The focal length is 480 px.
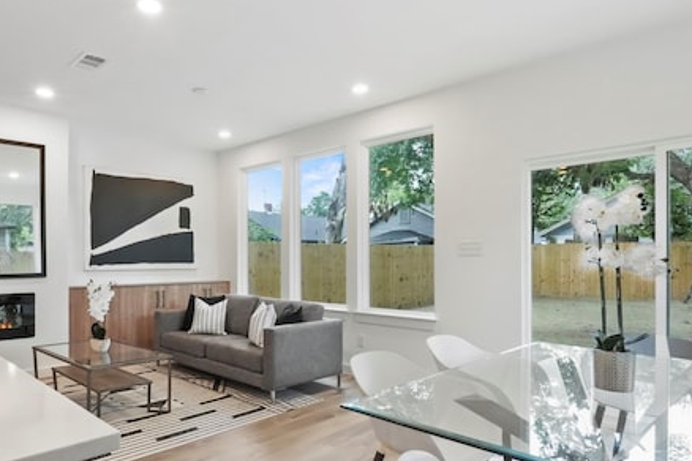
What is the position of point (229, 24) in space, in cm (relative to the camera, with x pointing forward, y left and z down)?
(315, 77, -134)

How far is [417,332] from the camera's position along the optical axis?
4.61m

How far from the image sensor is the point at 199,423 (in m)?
3.37

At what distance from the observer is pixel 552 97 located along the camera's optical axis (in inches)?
155

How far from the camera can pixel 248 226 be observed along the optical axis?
646 centimetres

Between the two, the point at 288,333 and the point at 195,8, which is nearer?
the point at 195,8

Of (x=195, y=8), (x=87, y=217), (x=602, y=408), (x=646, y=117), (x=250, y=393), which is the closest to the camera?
(x=602, y=408)

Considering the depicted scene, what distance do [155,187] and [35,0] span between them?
341cm

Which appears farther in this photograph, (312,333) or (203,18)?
(312,333)

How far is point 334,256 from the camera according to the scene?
5494 mm

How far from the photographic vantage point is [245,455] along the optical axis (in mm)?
2861

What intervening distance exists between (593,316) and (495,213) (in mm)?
1062

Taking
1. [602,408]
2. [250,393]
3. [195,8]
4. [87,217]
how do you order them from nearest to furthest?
[602,408] < [195,8] < [250,393] < [87,217]

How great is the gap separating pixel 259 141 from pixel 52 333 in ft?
10.8

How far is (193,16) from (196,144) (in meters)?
3.48

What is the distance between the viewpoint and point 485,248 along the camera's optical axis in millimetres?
4208

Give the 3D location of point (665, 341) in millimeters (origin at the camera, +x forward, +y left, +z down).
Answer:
(2967, -1829, 652)

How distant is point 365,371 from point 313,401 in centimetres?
206

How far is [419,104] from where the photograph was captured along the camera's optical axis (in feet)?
15.5

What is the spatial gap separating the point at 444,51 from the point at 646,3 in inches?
47.5

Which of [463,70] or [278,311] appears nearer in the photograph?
[463,70]

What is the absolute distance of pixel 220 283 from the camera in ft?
21.3

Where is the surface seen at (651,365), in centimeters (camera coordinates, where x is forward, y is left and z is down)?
(248, -147, 66)
